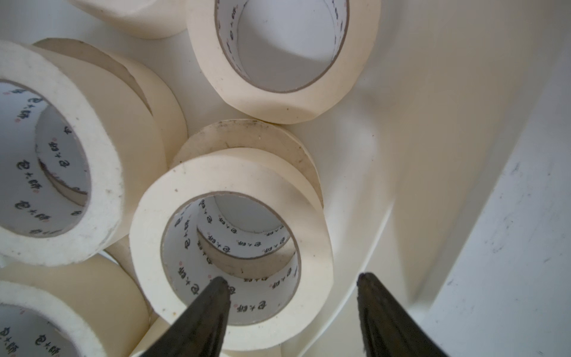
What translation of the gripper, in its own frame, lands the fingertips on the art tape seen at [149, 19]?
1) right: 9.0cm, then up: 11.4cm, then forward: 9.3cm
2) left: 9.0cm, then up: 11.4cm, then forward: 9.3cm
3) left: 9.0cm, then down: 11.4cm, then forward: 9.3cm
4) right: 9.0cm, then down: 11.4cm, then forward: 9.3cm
2
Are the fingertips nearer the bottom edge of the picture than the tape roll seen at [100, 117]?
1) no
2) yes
2
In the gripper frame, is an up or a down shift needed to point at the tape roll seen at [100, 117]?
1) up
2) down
1
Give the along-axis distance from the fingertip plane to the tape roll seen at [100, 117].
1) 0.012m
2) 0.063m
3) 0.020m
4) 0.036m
4
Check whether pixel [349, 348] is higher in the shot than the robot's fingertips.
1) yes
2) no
2
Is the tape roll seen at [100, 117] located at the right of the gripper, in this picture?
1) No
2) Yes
1
